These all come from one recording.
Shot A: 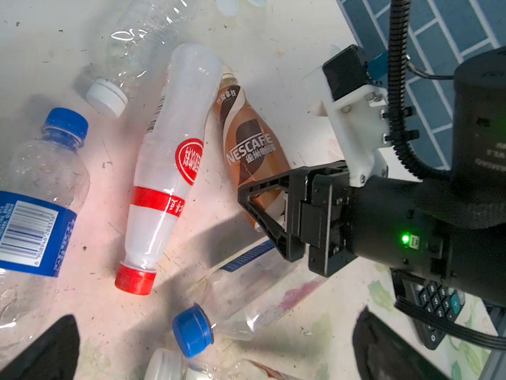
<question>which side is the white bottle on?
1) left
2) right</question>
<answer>1)</answer>
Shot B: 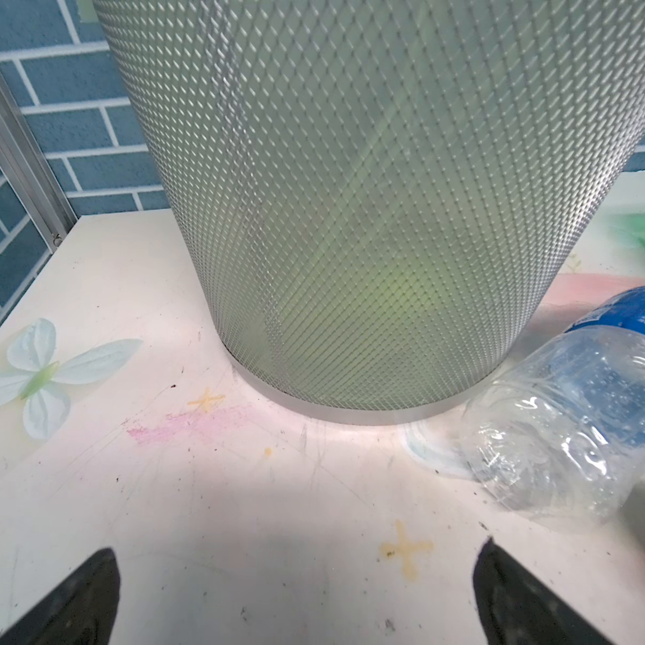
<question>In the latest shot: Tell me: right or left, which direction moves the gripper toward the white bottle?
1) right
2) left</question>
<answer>1)</answer>
